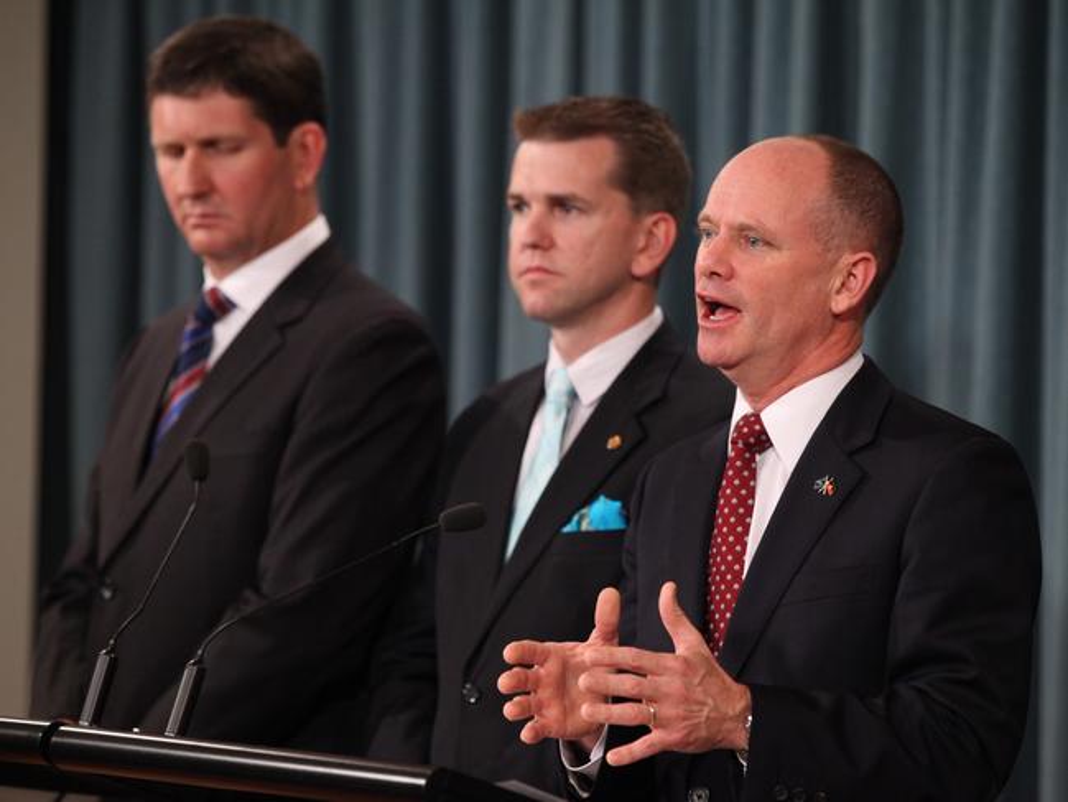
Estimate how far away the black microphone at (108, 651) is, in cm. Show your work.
Edge pixels: (205, 446), (84, 725)
Real span across the line of sight ≈ 42.2 cm
Span in pixels = √((205 - 84)² + (725 - 446)²) = 304 px
Focal length ≈ 3460 px
Distance from the camera = focal length × real span / span in pixels = 3460 × 42.2 / 304 = 480.3 cm
